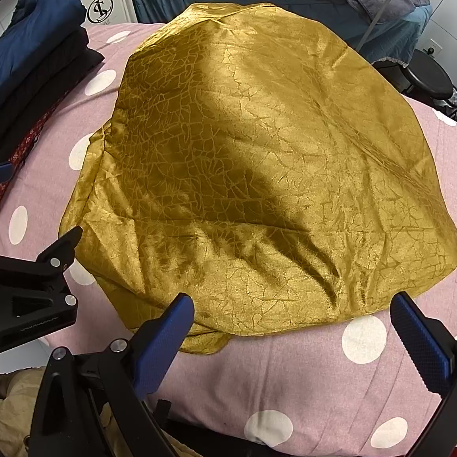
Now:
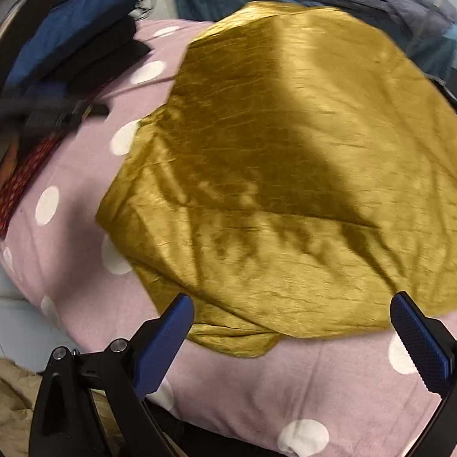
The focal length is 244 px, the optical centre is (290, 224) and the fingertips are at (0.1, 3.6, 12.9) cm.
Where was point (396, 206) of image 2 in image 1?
[324, 208]
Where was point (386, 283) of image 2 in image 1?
[320, 282]
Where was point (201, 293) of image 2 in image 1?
[151, 300]
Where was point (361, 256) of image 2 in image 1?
[292, 258]
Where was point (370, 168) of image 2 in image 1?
[294, 172]
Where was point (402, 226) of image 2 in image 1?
[330, 227]
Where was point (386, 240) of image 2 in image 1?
[315, 242]
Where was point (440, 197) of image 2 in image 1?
[375, 194]
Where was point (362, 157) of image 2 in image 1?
[286, 162]
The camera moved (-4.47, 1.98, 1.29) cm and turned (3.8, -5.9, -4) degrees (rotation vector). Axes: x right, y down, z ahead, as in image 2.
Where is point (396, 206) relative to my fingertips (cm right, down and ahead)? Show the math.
In image 1: (324, 208)
Lens distortion: too large to triangulate
Estimated depth ≈ 22.1 cm
Right of the camera ≈ 10.4 cm
Down from the camera ≈ -1.7 cm
From the fingertips = (right, down, depth) − fingertips = (10.4, -1.7, 22.1) − (0.1, 3.6, 12.9) = (10.3, -5.3, 9.2) cm
Between the fingers? no
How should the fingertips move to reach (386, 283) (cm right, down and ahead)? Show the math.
In image 1: (320, 282)
Lens distortion: too large to triangulate
Estimated depth ≈ 22.2 cm
Right of the camera ≈ 9.5 cm
Down from the camera ≈ 5.8 cm
From the fingertips = (right, down, depth) − fingertips = (9.5, 5.8, 22.2) − (0.1, 3.6, 12.9) = (9.4, 2.2, 9.3) cm
Between the fingers? no
